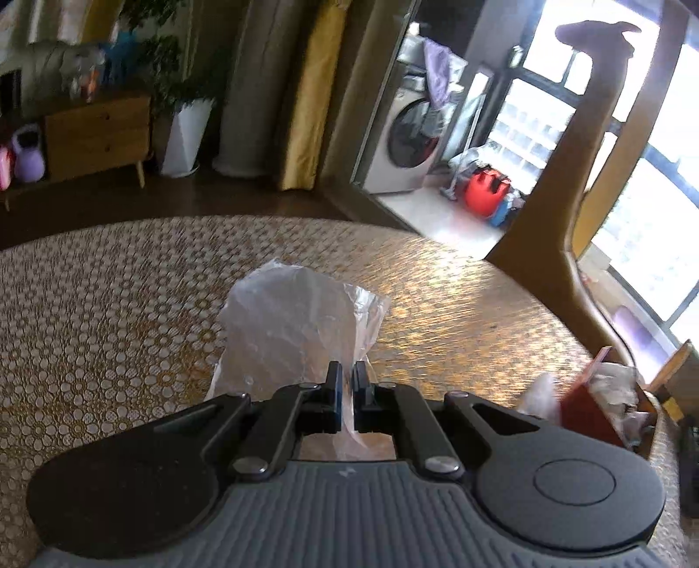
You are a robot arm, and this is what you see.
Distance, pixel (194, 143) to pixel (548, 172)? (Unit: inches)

They're about 58.7 in apart.

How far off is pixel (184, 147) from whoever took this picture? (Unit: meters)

I'd estimate 1.307 m.

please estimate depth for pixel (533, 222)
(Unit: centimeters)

Looks like 76.1 cm.

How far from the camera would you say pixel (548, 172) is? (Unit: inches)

About 27.2 in.

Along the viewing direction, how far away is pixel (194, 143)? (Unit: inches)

Pixel (194, 143) sits about 53.6 in away.

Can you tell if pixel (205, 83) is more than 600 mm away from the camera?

yes

